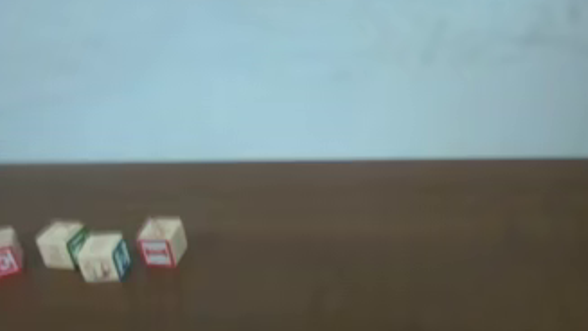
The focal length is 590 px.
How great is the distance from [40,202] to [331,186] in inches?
12.51

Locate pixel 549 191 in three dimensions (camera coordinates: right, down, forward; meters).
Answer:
(0.256, 0.026, 0.561)

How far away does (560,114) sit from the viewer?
59.3cm

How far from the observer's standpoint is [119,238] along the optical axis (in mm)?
521

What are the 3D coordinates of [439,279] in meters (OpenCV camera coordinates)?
(0.120, 0.093, 0.467)

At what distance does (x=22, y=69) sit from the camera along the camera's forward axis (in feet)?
2.27

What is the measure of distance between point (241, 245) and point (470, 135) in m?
0.28

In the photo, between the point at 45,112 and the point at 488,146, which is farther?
the point at 45,112

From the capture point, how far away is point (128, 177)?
688 millimetres

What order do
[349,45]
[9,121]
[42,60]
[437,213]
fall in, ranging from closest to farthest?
[437,213], [349,45], [42,60], [9,121]

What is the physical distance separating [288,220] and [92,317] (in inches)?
7.61

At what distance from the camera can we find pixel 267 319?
1.483 feet

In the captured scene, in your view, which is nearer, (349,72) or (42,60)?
(349,72)

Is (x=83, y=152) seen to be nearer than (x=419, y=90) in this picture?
No

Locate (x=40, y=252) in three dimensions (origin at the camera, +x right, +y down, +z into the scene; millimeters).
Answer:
(-237, 83, 572)

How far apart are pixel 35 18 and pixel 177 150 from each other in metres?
0.20

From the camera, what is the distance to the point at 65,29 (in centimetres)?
65.6

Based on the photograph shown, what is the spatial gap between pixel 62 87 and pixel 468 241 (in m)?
0.48

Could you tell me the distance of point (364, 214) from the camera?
1.848ft

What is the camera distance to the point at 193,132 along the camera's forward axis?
69.0 cm

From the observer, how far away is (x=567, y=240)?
491 mm

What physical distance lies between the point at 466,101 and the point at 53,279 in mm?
436

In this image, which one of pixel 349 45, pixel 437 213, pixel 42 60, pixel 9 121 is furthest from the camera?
pixel 9 121
